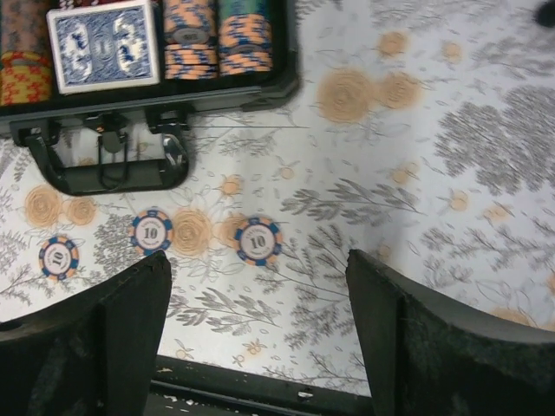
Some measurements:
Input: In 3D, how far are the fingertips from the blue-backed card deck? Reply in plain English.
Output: Straight-line range from the fingertips to the blue-backed card deck: 25.9 centimeters.
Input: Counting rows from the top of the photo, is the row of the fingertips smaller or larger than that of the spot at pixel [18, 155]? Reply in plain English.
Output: The row number is larger for the fingertips.
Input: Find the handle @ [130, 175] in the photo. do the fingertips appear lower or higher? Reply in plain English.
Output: In the photo, the fingertips appear lower than the handle @ [130, 175].
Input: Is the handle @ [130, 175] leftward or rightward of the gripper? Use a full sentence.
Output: To center on the handle, the arm must translate left.
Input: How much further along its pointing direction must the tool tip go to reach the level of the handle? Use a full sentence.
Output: In the gripper's forward direction, the gap from the tips to the handle measures 14.1 centimeters.
